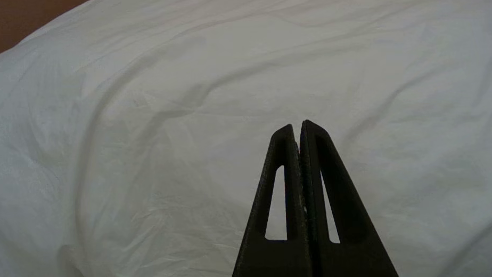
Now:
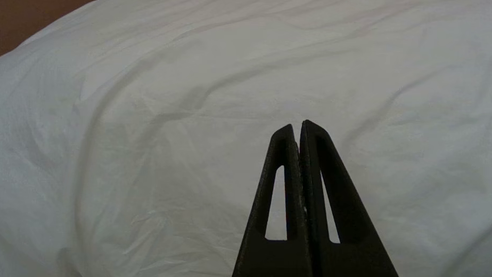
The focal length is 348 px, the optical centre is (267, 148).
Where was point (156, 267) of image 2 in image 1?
[156, 264]
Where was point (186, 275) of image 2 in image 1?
[186, 272]
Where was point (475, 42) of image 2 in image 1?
[476, 40]
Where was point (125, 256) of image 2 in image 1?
[126, 253]
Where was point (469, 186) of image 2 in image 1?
[469, 183]
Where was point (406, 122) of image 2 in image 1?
[406, 120]
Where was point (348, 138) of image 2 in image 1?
[348, 136]
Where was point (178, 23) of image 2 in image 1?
[179, 20]
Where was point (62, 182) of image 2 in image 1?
[63, 179]
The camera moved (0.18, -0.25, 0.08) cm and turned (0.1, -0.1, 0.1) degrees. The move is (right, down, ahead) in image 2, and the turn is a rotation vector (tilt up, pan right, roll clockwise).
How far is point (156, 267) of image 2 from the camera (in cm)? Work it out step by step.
Match in image 1: (156, 264)
Lens distortion: small
Without the rotation = (156, 264) rotated by (-0.1, 0.1, -0.1) degrees = (157, 265)
Shift in y = 265 − 267 = -2 px, too small to triangulate
Depth ≈ 53.3 cm
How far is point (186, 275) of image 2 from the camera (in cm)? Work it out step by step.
Match in image 1: (186, 272)
Lens distortion: small
Without the rotation = (186, 272) rotated by (-0.1, 0.1, -0.1) degrees = (187, 273)
Shift in y = 273 − 275 = -2 px, too small to triangulate
Depth ≈ 53.8 cm
